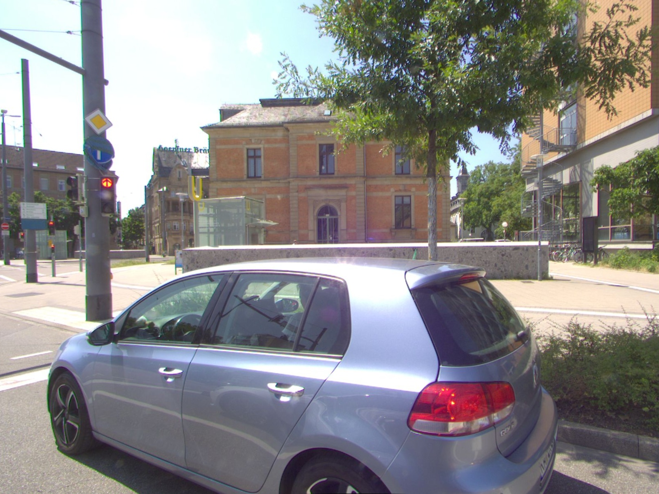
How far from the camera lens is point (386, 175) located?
33045mm

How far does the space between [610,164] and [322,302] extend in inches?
1085

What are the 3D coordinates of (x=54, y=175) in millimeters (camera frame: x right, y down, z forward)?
(-51324, -12914, 79468)

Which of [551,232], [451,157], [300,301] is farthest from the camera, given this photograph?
[551,232]

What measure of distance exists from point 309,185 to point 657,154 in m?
22.6

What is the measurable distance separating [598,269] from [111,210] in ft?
68.6

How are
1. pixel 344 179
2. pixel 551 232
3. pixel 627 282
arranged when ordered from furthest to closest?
pixel 344 179 → pixel 551 232 → pixel 627 282

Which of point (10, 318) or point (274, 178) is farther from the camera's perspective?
point (274, 178)

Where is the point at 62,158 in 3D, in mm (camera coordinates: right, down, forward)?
(-51791, -16520, 82482)

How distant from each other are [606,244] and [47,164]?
90037mm

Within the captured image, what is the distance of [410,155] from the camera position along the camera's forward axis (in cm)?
496

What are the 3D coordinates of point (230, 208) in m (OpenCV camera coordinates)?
(-6.00, -2.22, 25.12)

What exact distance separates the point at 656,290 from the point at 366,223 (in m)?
22.8

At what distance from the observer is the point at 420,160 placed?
4.85 meters

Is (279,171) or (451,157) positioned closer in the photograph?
(451,157)

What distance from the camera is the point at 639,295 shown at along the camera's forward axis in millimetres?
10000

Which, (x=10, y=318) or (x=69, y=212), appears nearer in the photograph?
(x=10, y=318)

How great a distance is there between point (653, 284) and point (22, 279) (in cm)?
2875

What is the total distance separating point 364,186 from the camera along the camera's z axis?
32492 mm

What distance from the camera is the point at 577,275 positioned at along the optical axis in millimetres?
16851

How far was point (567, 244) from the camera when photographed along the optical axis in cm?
2871

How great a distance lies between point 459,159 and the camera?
5.25 m

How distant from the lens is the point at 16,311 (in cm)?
1140
